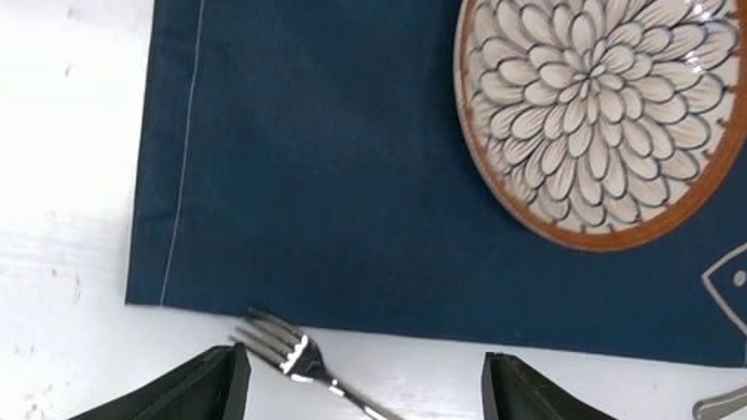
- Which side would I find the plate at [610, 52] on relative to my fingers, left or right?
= right
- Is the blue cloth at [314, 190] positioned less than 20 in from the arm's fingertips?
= Yes.
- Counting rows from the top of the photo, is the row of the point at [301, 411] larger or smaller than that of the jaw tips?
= Larger.
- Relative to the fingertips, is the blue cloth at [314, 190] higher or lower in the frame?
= Higher.
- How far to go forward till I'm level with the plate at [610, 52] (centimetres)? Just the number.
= 25.8
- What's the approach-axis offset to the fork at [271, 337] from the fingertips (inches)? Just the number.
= 4.4
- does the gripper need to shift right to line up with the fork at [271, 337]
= No.
